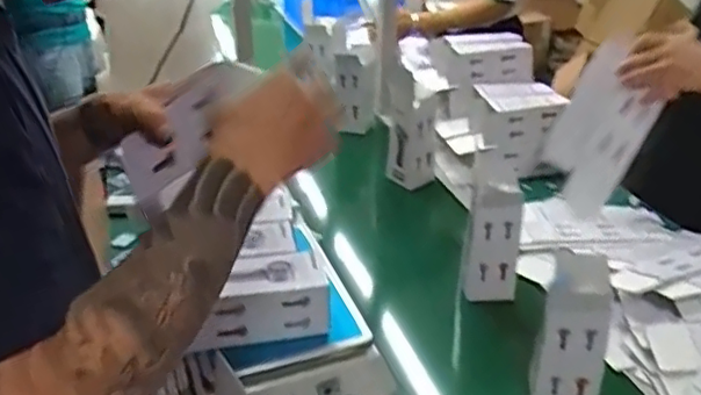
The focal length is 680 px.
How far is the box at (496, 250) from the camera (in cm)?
99.9
